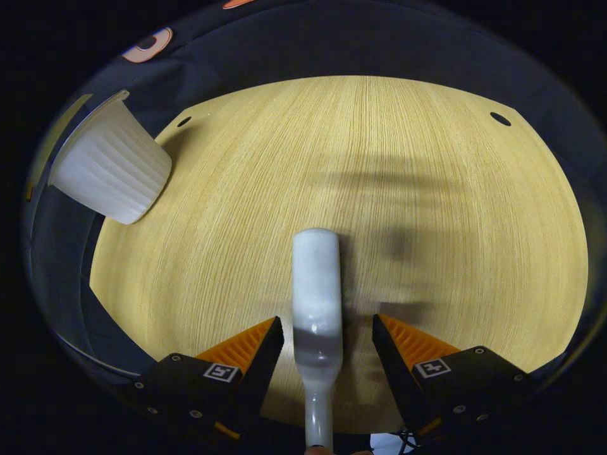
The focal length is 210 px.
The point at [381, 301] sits 160 mm from the camera.
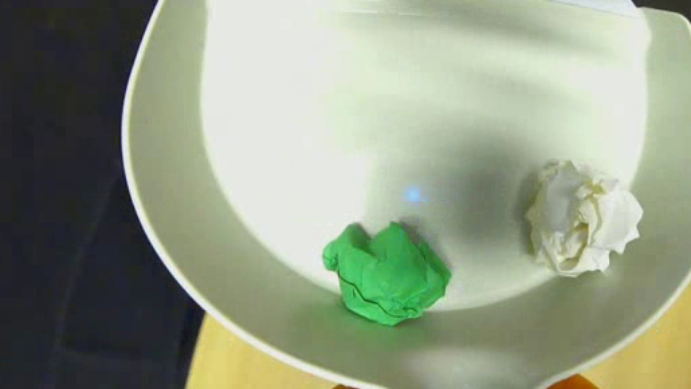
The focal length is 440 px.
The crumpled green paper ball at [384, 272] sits 128 mm from the camera.
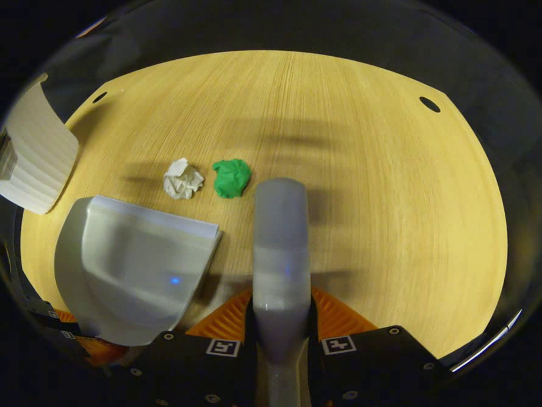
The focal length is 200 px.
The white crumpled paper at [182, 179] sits 168 mm from the camera.
